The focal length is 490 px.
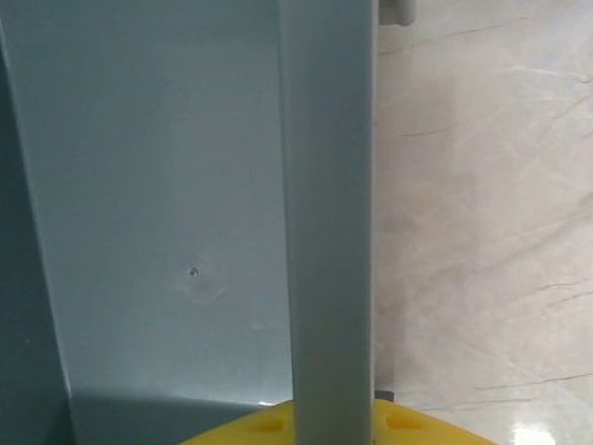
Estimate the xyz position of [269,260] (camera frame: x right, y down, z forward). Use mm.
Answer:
(-10, 14, 179)

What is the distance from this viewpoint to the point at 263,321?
0.604 ft

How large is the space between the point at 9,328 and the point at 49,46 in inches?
3.91

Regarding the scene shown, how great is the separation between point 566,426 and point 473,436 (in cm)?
13.7

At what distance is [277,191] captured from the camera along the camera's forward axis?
6.79 inches

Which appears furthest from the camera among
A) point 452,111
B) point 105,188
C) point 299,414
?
point 105,188

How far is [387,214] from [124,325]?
11.0 cm

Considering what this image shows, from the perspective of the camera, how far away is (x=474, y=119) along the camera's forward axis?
0.528 feet

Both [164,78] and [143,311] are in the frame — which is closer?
[164,78]

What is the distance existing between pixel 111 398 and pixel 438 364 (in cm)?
13.2

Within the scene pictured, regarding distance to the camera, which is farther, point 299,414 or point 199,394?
point 199,394

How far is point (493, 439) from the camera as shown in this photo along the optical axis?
18.3 cm

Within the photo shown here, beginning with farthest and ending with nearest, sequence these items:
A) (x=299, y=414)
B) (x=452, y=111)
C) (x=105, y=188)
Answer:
(x=105, y=188), (x=452, y=111), (x=299, y=414)

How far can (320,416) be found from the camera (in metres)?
0.060

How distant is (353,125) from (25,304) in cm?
17.5

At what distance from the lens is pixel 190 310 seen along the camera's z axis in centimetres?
18.8

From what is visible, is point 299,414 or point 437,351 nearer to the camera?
point 299,414

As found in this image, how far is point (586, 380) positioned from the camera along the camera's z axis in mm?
171

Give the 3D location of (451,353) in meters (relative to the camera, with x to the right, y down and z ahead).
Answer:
(0.058, 0.049, 0.180)

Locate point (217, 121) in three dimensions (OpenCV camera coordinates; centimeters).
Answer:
(-2.7, -3.4, 17.1)

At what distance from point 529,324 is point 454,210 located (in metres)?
0.050

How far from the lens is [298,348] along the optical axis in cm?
5.8

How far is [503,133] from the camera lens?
0.160 meters
